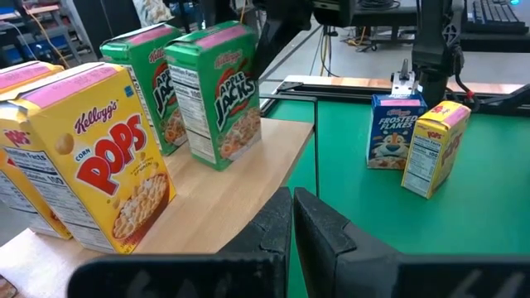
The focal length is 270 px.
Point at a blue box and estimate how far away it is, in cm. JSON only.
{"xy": [398, 108], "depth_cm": 39.8}
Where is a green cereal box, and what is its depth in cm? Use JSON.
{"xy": [209, 55], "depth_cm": 21.1}
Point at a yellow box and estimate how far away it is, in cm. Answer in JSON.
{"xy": [78, 140], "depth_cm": 15.6}
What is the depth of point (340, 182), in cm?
44.7
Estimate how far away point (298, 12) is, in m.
0.24
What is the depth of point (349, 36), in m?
3.79
